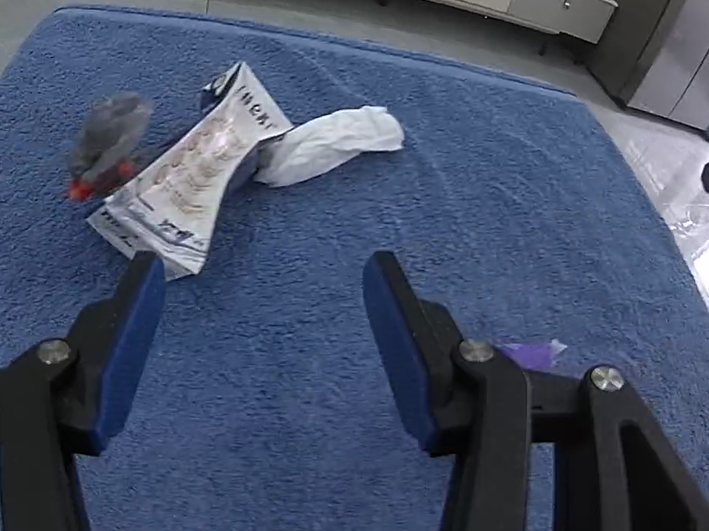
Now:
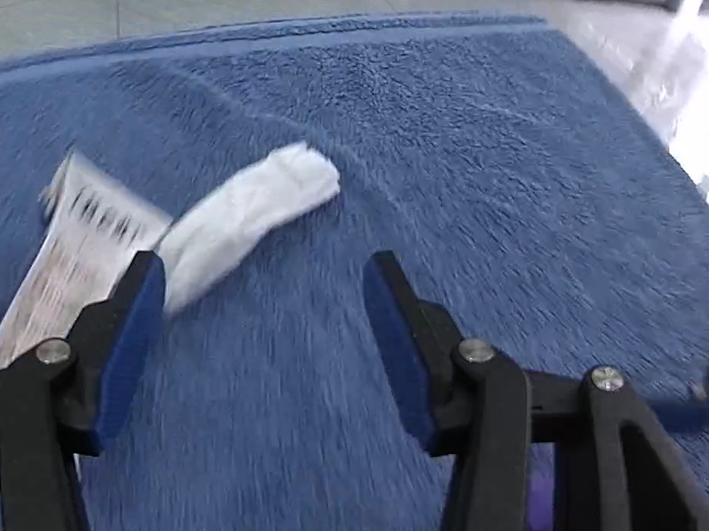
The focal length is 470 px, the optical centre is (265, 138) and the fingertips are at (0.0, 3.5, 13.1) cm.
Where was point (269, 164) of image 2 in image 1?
[362, 111]
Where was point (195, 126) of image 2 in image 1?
[305, 88]
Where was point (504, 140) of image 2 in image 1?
[521, 158]
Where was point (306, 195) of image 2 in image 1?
[381, 140]
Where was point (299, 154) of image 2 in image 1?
[381, 113]
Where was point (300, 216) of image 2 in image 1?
[371, 158]
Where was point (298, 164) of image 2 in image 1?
[380, 119]
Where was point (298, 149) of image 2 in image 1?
[381, 110]
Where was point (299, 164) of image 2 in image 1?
[380, 119]
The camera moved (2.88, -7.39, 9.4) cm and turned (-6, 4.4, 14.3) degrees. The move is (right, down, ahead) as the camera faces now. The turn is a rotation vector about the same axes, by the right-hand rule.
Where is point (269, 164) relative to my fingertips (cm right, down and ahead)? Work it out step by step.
Same point in image 1: (362, 111)
Lens distortion: small
With the camera's turn undone = (362, 111) rotated by (6, -4.4, -14.3) degrees = (311, 43)
Shift in y = 43 − 164 = -121 px
Pixels from centre = 43 − 138 = -95 px
Depth = (focal length × move down − pixels from centre × move ahead) ÷ shift = (470 × (-7.39) − (-95) × 9.4) ÷ (-121) = (-3473.3 − (-893)) ÷ (-121) = -2580.3 ÷ (-121) = 21.3 cm
Right of the camera = (x − centre x) × depth ÷ focal length = (269 − 265) × 21.3 ÷ 470 = 0.2 cm
Down from the camera = (y − centre y) × depth ÷ focal length = (164 − 138) × 21.3 ÷ 470 = 1.2 cm
Offset = (right, down, depth) − fingertips = (0.2, 1.2, 21.3) − (0.0, 3.5, 13.1) = (0.2, -2.3, 8.2) cm
Between the fingers? no
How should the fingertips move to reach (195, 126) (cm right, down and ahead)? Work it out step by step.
Same point in image 1: (305, 88)
Lens distortion: small
With the camera's turn undone = (305, 88) rotated by (6, -4.4, -14.3) degrees = (250, 34)
Shift in y = 34 − 126 = -92 px
Pixels from centre = 34 − 138 = -104 px
Depth = (focal length × move down − pixels from centre × move ahead) ÷ shift = (470 × (-7.39) − (-104) × 9.4) ÷ (-92) = (-3473.3 − (-977.6)) ÷ (-92) = -2495.7 ÷ (-92) = 27.1 cm
Right of the camera = (x − centre x) × depth ÷ focal length = (195 − 265) × 27.1 ÷ 470 = -4.0 cm
Down from the camera = (y − centre y) × depth ÷ focal length = (126 − 138) × 27.1 ÷ 470 = -0.7 cm
Offset = (right, down, depth) − fingertips = (-4.0, -0.7, 27.1) − (0.0, 3.5, 13.1) = (-4.0, -4.2, 14.0) cm
Between the fingers? no
